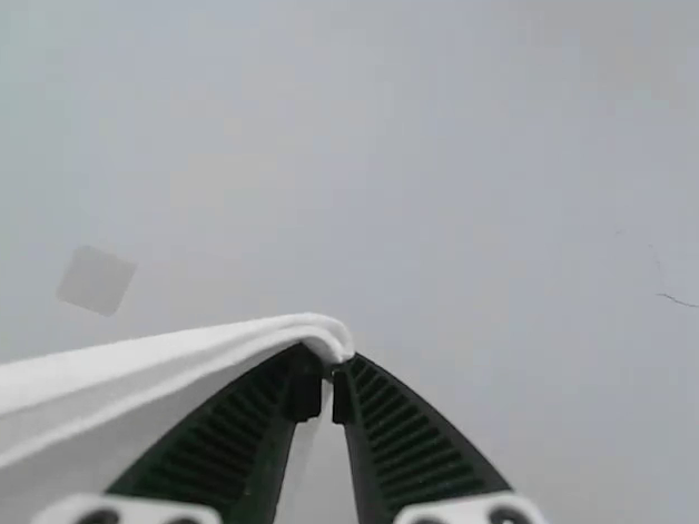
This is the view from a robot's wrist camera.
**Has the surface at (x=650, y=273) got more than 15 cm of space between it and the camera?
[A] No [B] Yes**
B

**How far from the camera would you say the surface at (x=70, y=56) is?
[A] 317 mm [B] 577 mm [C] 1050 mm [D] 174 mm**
A

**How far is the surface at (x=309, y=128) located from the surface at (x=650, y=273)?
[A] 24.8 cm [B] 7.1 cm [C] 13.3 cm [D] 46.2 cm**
A

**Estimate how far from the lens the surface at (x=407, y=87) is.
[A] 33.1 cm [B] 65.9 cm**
A

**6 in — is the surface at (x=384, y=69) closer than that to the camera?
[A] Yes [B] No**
B

